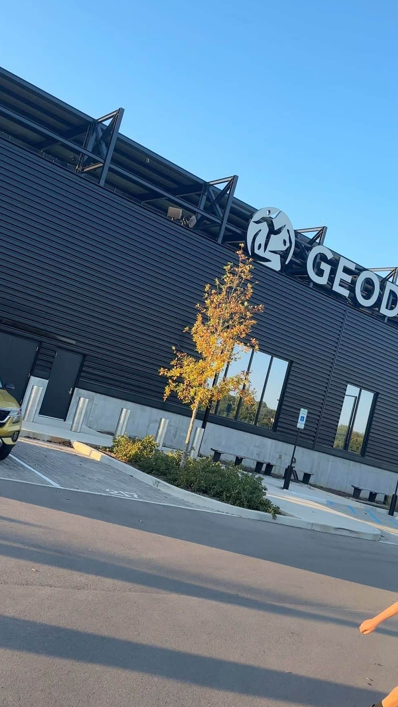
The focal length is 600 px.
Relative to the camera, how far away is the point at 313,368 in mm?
26408

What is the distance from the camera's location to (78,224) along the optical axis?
64.0ft

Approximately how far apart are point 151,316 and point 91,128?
666 cm

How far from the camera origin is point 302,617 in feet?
21.4

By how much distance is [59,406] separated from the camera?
19.8 metres

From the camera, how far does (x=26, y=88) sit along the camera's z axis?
1851 cm

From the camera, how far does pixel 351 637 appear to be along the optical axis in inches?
248

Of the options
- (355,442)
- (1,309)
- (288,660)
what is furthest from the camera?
(355,442)

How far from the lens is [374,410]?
2923 cm

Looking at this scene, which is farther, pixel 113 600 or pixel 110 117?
pixel 110 117

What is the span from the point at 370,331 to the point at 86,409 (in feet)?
51.7

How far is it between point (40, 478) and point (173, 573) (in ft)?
14.0

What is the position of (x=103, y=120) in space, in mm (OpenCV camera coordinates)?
(-3171, -7736, 19726)

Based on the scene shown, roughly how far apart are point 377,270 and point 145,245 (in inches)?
529

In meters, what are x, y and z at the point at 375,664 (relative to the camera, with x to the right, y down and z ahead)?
(1.64, 2.89, 5.64)

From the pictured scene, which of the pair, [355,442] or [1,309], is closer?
[1,309]

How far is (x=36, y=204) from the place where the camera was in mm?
18721

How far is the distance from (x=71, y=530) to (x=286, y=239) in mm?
18329

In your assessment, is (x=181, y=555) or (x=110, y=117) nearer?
(x=181, y=555)

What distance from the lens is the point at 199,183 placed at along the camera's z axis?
22.4m

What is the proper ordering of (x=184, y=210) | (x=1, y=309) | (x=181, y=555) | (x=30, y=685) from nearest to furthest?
(x=30, y=685) → (x=181, y=555) → (x=1, y=309) → (x=184, y=210)

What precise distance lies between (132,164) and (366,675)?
19960mm

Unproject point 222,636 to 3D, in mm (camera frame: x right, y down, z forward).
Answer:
(209, 2475, 5299)
